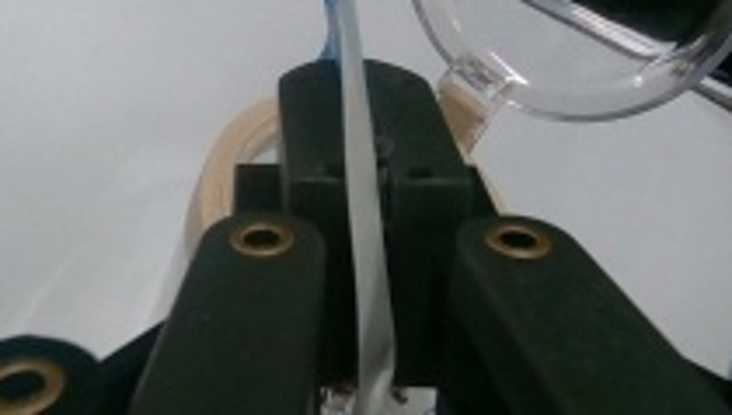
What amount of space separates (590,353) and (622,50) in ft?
0.454

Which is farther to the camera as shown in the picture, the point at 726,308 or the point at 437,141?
the point at 726,308

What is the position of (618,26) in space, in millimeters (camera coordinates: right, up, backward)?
(61, 44, -187)

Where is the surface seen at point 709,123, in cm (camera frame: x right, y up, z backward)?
(18.2, 4.6, -41.9)

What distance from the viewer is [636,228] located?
1.163ft

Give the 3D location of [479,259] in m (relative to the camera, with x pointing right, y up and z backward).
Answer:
(0.011, -0.005, -0.077)

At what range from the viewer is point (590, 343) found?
0.067 metres

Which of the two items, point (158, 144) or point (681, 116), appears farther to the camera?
point (681, 116)

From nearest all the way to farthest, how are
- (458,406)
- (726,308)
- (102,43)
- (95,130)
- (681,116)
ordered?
(458,406) < (95,130) < (102,43) < (726,308) < (681,116)

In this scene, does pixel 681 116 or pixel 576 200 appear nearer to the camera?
pixel 576 200

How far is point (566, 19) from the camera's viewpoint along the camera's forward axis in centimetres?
19.0

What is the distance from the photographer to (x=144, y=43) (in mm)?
305

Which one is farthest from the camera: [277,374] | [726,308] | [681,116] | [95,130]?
[681,116]

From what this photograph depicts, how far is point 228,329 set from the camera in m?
0.066

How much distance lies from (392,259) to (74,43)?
0.804ft

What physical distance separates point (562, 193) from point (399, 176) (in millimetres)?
272

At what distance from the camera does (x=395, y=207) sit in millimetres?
90

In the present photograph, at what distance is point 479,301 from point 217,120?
0.783 ft

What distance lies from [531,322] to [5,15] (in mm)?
283

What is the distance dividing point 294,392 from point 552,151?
32.0cm

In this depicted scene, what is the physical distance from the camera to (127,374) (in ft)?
0.218

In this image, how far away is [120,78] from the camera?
0.291 meters

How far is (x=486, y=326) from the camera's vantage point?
0.073m
